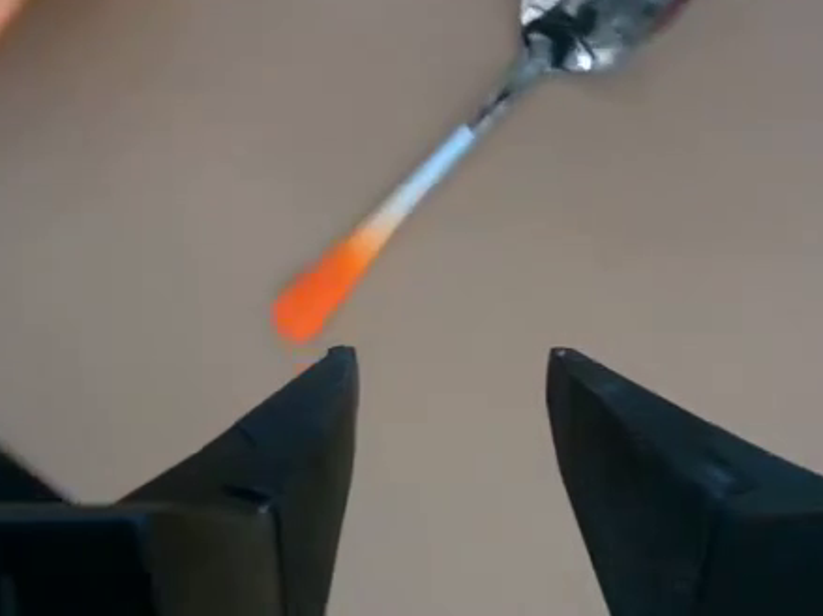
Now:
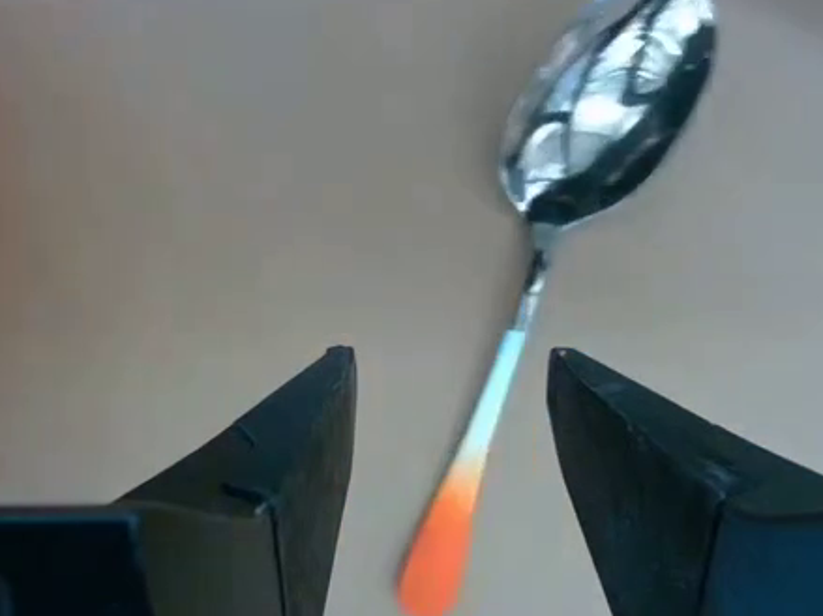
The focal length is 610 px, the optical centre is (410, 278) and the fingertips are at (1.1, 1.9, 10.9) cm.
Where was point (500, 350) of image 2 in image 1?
[447, 141]
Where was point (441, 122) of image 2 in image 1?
out of view
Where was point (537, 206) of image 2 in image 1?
[536, 25]
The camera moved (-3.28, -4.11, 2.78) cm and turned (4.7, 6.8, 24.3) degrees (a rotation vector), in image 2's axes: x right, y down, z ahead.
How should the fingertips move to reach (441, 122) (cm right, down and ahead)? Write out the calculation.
Match in image 1: out of view, so can't triangulate
Depth by eye ~ 12.1 cm
Right of the camera = (x - centre x) * depth / focal length = (441 - 410) * 12.1 / 610 = 0.6 cm
Down from the camera = (y - centre y) * depth / focal length = (122 - 278) * 12.1 / 610 = -3.1 cm
From the fingertips = (right, down, depth) - fingertips = (0.6, -3.1, 12.1) - (1.1, 1.9, 10.9) = (-0.5, -5.0, 1.2) cm
If I closed now, would that point be between the fingertips? no
